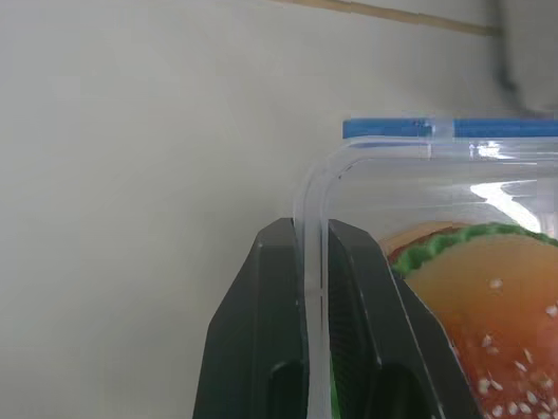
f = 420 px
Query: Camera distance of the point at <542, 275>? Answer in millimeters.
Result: The depth is 94 mm.
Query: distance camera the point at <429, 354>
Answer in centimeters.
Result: It's roughly 6.1 cm from the lens.
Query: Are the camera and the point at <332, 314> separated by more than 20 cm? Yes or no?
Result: No.
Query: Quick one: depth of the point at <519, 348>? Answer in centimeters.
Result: That's 8.5 cm.
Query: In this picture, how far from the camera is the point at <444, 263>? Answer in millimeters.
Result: About 102 mm from the camera.
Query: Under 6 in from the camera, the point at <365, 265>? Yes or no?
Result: Yes.
